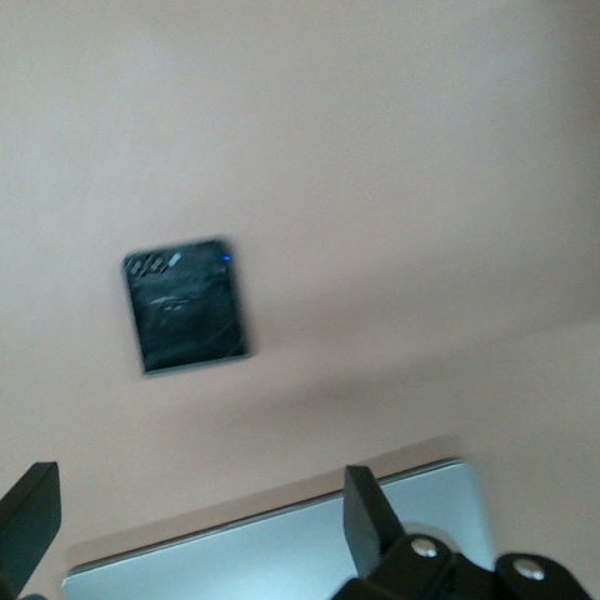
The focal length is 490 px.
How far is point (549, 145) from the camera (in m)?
0.319
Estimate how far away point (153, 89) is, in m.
0.315
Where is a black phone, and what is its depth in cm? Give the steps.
Pixel: (183, 293)
Edges: (175, 246), (195, 364)
Size in pixels = sqrt((195 - 175)**2 + (364 - 246)**2) = 120 px
Real size ~ 8.2 cm
Depth = focal length * real size / size in pixels = 490 * 8.2 / 120 = 33.5 cm
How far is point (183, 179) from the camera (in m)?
0.322
